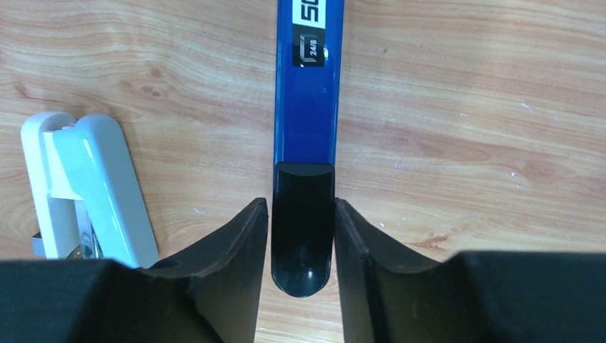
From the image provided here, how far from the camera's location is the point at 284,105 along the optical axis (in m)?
0.127

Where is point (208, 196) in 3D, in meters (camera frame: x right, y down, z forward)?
(-0.057, 0.017, 0.191)

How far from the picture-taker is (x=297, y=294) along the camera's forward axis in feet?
0.448

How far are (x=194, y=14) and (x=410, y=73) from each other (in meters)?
0.117

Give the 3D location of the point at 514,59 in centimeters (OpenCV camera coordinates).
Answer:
(11.2, -5.8, 15.9)

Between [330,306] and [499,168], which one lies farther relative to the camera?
[330,306]

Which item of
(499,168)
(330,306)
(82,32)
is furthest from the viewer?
(330,306)

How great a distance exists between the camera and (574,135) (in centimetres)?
17.2

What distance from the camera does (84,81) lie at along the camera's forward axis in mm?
168

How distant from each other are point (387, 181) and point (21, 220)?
23.9cm

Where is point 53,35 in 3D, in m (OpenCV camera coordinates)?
(-0.130, -0.071, 0.160)

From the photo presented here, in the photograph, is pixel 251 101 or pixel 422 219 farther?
pixel 422 219

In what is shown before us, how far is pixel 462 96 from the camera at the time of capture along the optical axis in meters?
0.166

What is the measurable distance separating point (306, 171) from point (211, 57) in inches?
3.35

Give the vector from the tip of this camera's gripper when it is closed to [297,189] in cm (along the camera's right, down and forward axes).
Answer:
(0.5, -1.0, -2.1)

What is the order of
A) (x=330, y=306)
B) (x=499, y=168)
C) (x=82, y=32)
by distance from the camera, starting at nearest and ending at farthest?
1. (x=82, y=32)
2. (x=499, y=168)
3. (x=330, y=306)

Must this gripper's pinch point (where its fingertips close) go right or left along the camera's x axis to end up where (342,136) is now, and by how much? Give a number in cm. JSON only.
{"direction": "right", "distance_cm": 3.0}

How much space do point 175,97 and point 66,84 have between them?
0.201ft

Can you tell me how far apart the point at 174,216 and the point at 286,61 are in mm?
128

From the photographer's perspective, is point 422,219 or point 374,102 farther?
point 422,219

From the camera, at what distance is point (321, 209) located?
131mm

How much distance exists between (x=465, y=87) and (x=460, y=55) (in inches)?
0.68

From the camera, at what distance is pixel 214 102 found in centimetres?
17.1

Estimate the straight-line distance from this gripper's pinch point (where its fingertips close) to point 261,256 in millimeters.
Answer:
31

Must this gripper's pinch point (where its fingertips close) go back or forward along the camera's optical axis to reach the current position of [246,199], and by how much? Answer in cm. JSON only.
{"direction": "forward", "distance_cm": 4.2}

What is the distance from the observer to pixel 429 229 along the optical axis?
0.195 meters

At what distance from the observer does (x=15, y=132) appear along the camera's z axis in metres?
0.179
